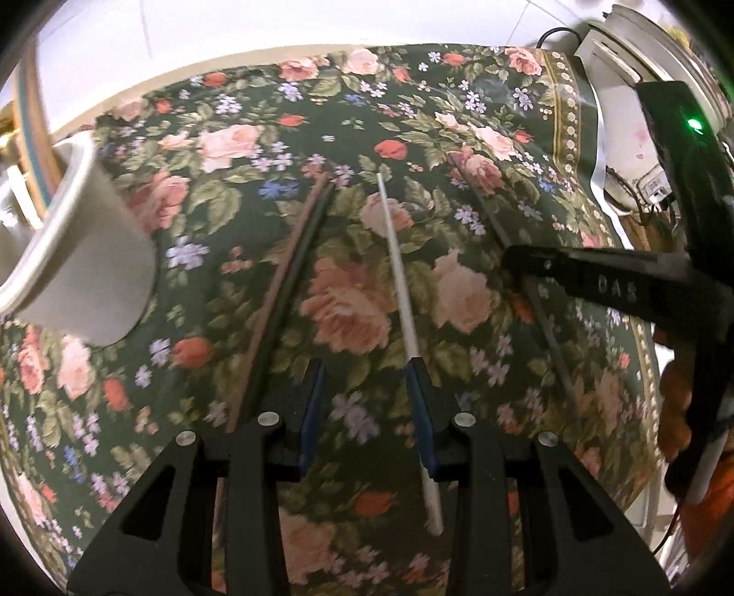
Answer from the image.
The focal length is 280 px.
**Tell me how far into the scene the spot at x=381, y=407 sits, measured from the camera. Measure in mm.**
140 millimeters

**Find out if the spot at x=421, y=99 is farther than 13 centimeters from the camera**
Yes

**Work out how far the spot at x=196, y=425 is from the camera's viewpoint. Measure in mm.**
117 millimeters

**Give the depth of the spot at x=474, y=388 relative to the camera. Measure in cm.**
15.1 centimeters

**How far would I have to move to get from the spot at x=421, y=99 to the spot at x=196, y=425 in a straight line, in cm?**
34.5 centimeters

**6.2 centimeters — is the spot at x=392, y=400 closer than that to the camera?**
No

